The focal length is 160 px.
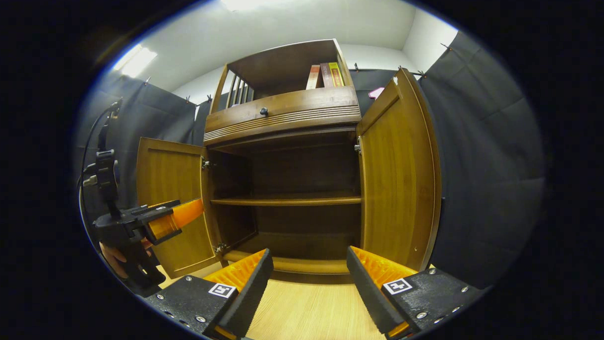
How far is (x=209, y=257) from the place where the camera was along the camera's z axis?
17.95 inches

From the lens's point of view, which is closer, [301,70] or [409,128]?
[409,128]

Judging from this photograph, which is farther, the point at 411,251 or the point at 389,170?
the point at 389,170

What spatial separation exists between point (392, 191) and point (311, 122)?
12.68 inches

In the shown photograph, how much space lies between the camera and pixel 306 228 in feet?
2.688

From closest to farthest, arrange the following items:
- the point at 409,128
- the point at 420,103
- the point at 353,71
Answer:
the point at 420,103, the point at 409,128, the point at 353,71

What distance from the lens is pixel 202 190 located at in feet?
1.702

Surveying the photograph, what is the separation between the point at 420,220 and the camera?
0.451 feet

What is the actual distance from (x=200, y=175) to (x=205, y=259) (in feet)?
1.235

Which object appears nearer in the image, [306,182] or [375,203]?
[375,203]

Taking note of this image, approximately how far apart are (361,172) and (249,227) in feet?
2.257

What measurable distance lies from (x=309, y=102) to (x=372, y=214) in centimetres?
40.7

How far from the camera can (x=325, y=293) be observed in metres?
0.374

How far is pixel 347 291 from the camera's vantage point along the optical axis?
14.41 inches

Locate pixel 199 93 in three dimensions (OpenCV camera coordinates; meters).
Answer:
(-1.247, -1.081, 1.417)

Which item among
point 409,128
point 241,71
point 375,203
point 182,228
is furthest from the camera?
point 241,71

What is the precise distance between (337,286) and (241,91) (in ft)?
3.954

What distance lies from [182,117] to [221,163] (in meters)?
1.024

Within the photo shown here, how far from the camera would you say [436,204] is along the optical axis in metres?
0.119

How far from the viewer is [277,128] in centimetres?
47.4

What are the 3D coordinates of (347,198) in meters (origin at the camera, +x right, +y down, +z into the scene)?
(0.134, 0.094, 0.447)

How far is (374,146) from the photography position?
0.299 m

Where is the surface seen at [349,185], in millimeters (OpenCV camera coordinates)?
(243, 87, 773)
